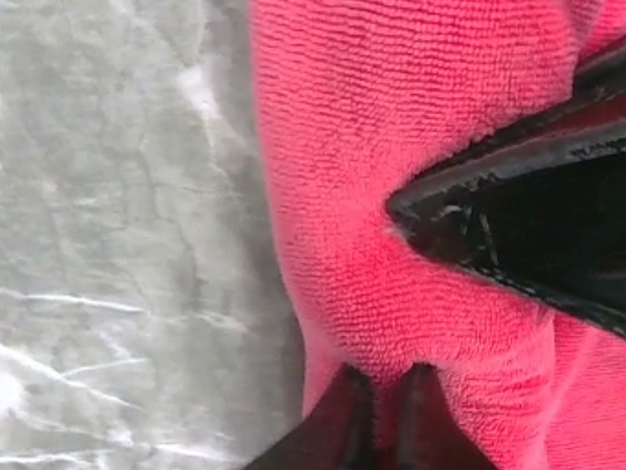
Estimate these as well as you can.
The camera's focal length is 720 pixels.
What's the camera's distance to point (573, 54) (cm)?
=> 11.9 cm
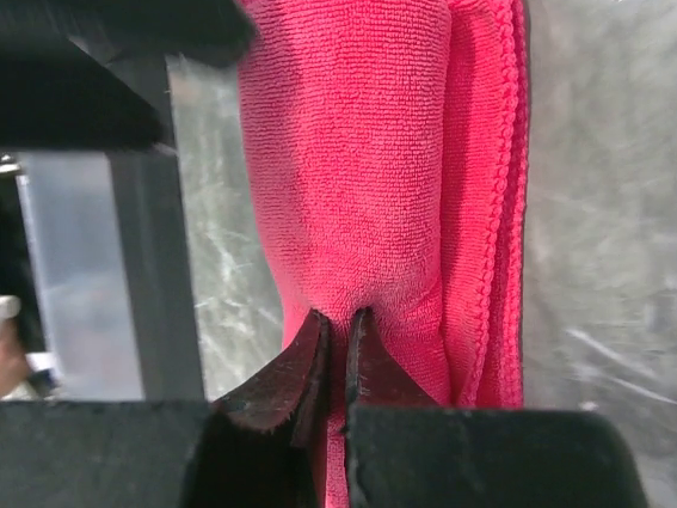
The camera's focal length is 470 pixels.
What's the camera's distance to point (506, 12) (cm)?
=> 12.5 cm
